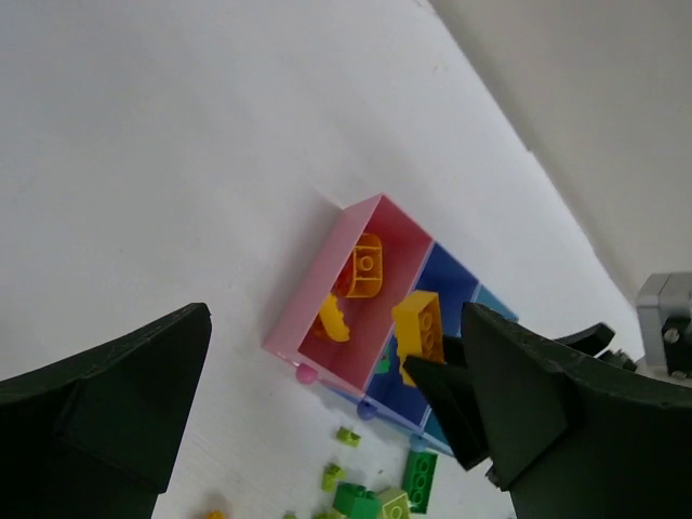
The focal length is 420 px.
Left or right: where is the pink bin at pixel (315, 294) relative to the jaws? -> Left
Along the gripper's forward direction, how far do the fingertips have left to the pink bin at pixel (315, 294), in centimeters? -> 13.0 cm
